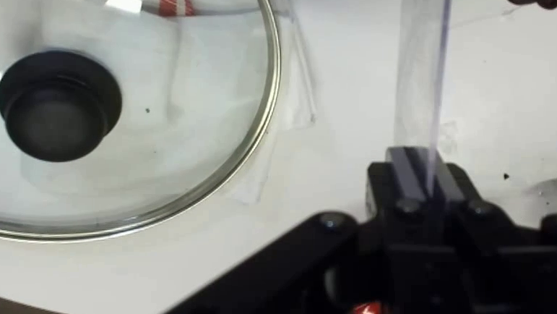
How far into the scene is point x=363, y=177, counting from the camera? -> That's 44.9 centimetres.
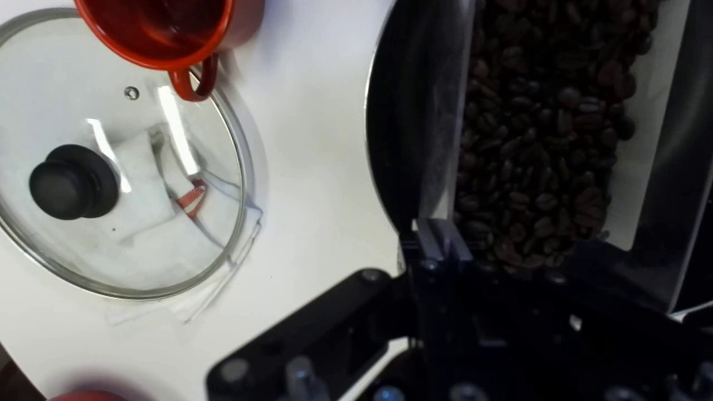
How far into the scene is point x=372, y=289, counting from the camera? -> That's 11.3 centimetres.
